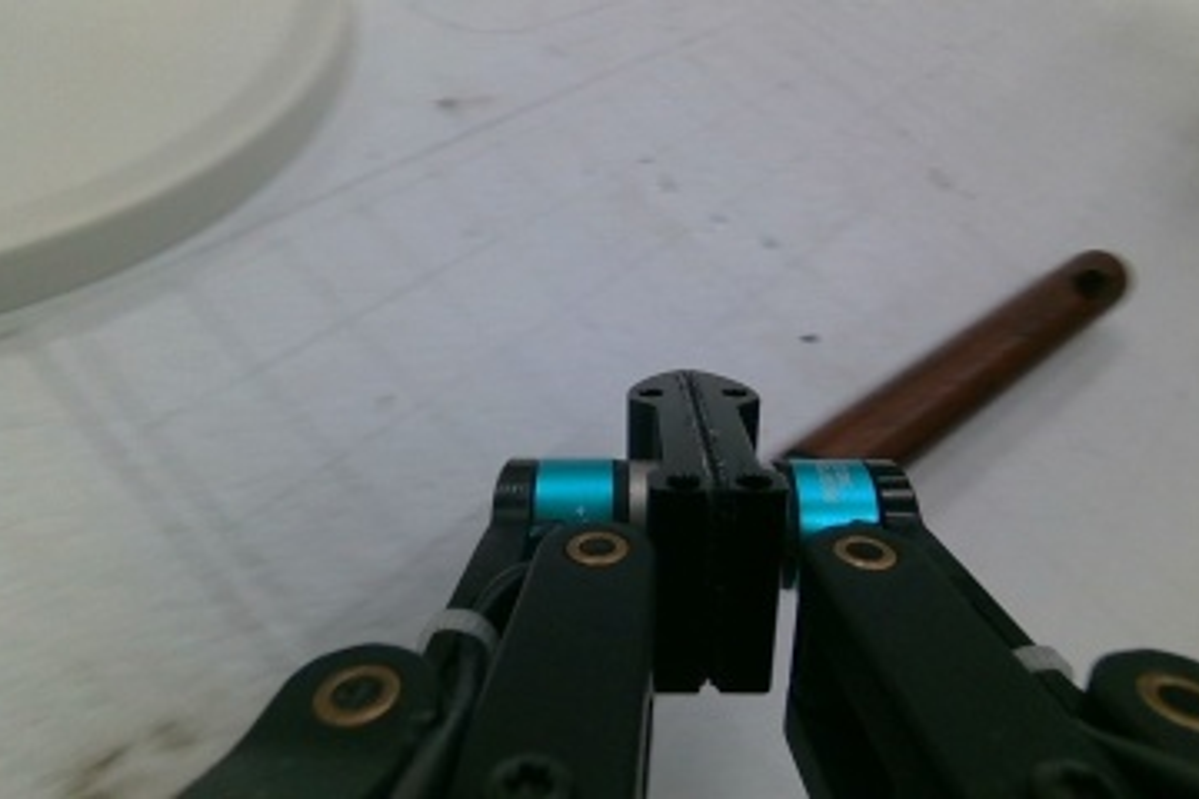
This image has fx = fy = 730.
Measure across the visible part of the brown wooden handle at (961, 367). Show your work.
Real size ≈ 1.7 cm
Edge pixels: (946, 345), (985, 402)
Size in the image = √((985 − 946)² + (402 − 345)²) = 69 px
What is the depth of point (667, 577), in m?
0.076
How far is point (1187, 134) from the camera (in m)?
0.284
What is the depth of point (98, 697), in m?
0.102
